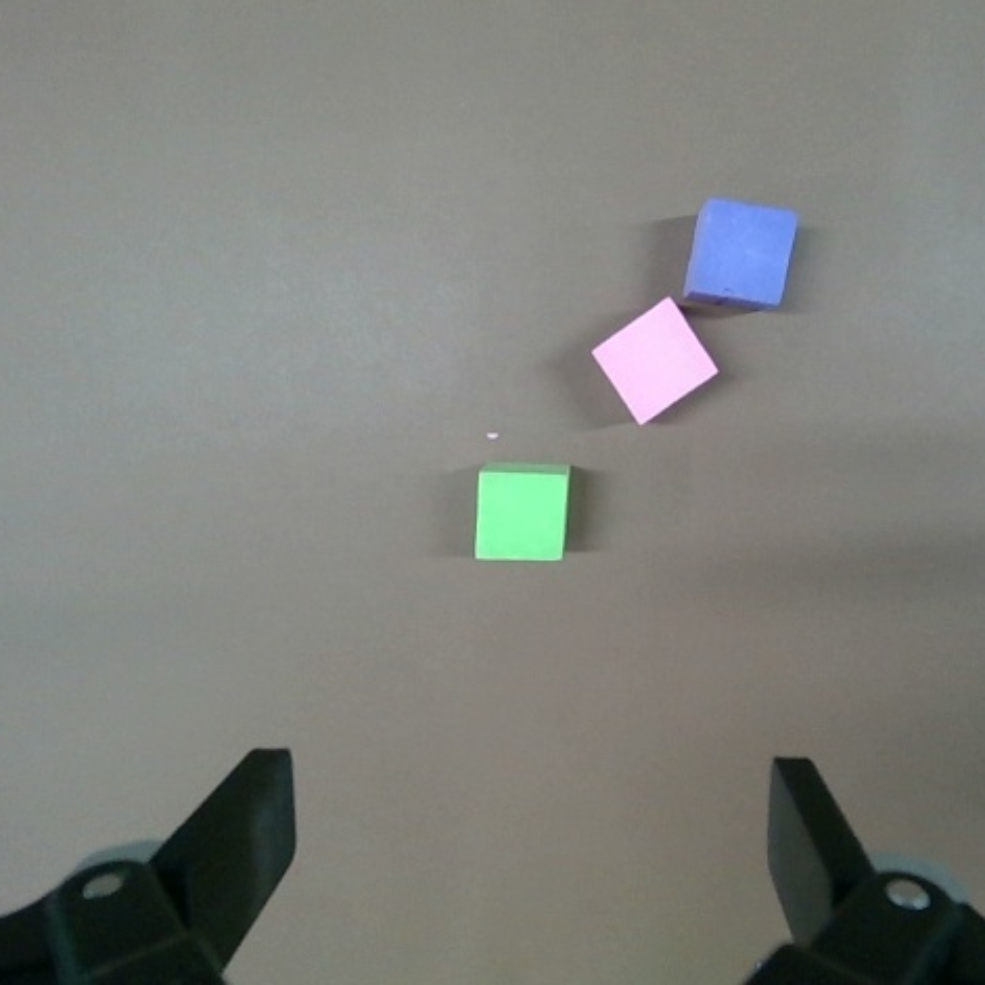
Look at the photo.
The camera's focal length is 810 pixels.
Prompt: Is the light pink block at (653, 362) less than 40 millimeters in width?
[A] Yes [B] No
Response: [B]

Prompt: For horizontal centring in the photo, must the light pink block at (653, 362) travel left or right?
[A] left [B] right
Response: [A]

